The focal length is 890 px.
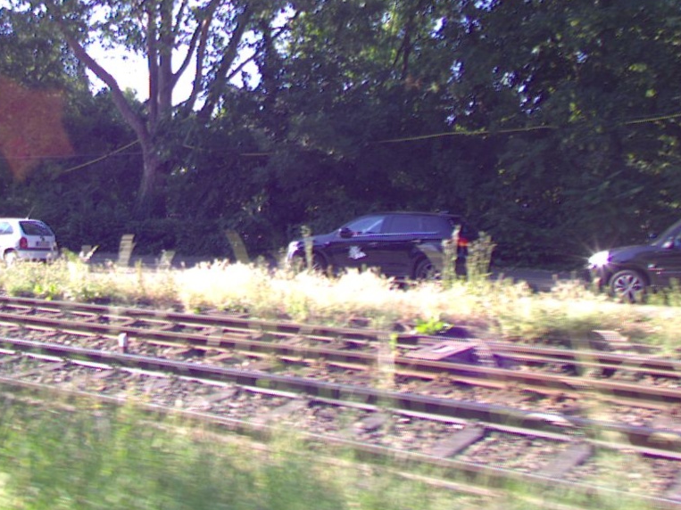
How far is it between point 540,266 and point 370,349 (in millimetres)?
14099

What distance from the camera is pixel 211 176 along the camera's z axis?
30.7 m

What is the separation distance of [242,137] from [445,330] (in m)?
15.1

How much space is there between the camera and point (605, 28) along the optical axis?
24.5 metres

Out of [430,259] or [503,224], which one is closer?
[430,259]

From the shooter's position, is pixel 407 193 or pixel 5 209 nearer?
pixel 407 193

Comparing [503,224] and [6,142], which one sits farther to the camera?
[6,142]

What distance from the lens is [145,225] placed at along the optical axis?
97.6 ft

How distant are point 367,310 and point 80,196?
22.5 metres

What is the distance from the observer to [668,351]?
9865mm

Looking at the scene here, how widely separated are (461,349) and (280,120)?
60.7 ft

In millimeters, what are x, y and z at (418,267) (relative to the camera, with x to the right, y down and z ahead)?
(1467, 244, 18804)

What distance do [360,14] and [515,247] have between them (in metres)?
7.44

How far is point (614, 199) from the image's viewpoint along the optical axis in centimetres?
2280

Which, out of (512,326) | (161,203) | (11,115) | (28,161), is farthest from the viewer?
(11,115)

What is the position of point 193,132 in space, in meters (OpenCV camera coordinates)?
(-4.00, -3.28, 24.25)

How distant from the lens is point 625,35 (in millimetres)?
23433

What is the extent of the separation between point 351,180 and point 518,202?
451cm

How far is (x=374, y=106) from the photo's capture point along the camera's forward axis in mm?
24046

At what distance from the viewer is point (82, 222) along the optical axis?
1159 inches

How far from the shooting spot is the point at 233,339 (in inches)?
439

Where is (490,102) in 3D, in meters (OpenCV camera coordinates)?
(4.05, -4.18, 26.34)

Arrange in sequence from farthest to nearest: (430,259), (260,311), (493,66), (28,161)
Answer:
(28,161) > (493,66) > (430,259) > (260,311)
